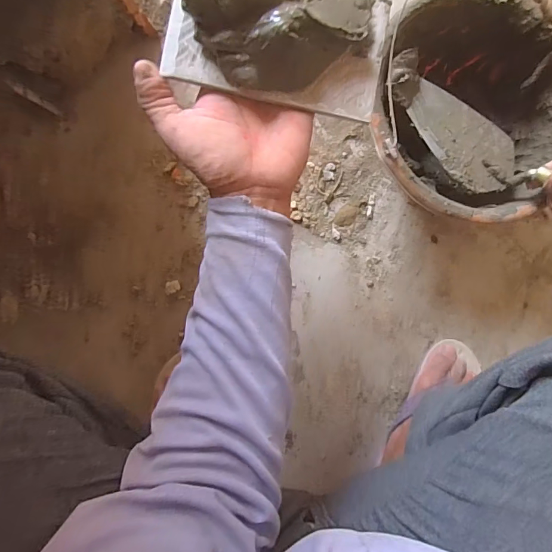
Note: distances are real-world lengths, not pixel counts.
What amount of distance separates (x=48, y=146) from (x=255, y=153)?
441 mm

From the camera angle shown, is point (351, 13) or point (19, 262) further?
point (19, 262)

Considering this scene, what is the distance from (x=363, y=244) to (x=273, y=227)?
0.992 feet

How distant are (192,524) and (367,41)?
0.331 m

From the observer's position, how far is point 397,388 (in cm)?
57.8

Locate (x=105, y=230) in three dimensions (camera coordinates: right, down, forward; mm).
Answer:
(-222, -70, 605)

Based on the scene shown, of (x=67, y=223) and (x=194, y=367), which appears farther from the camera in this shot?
(x=67, y=223)

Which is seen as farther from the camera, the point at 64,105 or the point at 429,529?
the point at 64,105

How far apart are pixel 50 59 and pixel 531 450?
0.619 metres

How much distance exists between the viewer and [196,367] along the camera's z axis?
304 mm

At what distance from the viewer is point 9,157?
592 millimetres

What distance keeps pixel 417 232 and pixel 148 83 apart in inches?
16.21

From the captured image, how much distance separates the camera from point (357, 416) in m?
0.591

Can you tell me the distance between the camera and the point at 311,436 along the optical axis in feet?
1.954

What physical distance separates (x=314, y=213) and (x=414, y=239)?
14.9 cm

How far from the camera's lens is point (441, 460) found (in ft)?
0.951

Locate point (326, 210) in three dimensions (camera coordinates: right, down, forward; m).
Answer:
(0.076, -0.096, 0.572)

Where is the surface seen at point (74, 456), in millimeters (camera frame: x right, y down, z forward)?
(-110, 98, 281)

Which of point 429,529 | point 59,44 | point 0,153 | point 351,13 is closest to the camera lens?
point 351,13

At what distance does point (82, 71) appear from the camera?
0.572m

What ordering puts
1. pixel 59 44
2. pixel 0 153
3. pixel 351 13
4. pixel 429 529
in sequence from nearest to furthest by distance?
pixel 351 13 → pixel 429 529 → pixel 59 44 → pixel 0 153

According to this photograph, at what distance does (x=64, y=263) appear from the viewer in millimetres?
609

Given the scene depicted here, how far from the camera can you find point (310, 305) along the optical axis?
58.6 cm
